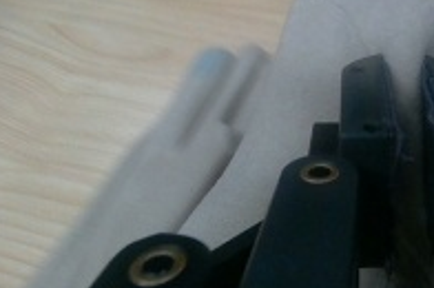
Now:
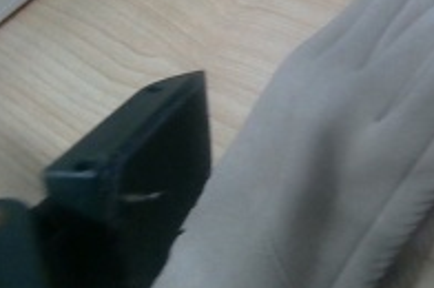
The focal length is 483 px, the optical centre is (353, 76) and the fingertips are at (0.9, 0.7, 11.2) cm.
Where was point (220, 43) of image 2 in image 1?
[47, 131]
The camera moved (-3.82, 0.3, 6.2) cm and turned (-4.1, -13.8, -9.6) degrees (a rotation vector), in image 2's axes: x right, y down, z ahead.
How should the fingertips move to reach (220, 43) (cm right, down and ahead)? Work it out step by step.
Same point in image 1: (47, 131)
Lens distortion: small, but the point shifts too little to triangulate reliably
Estimated depth ≈ 24.6 cm
Right of the camera = (x − centre x) × depth ÷ focal length = (220 − 353) × 24.6 ÷ 483 = -6.8 cm
Down from the camera = (y − centre y) × depth ÷ focal length = (43 − 76) × 24.6 ÷ 483 = -1.7 cm
Offset = (right, down, depth) − fingertips = (-6.8, -1.7, 24.6) − (0.9, 0.7, 11.2) = (-7.7, -2.4, 13.4) cm
Between the fingers? no
